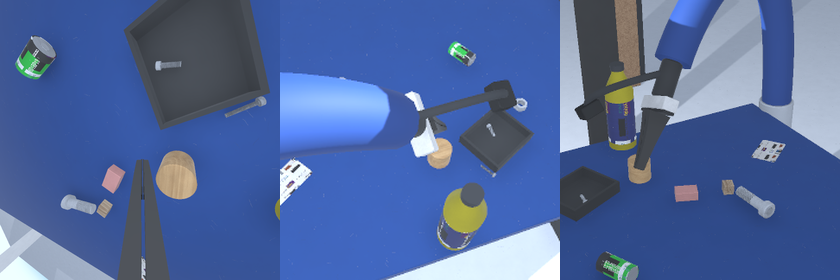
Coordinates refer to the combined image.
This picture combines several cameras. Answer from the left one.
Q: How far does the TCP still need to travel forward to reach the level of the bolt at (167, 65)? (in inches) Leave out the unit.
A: 3.3
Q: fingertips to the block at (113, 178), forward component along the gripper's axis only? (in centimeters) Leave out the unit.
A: 1.1
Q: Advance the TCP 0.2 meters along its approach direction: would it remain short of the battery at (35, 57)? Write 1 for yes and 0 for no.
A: 0
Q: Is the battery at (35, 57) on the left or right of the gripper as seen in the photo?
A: left
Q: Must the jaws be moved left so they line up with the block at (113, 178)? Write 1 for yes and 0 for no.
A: 1
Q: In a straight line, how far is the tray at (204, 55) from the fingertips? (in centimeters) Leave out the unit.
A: 13.6
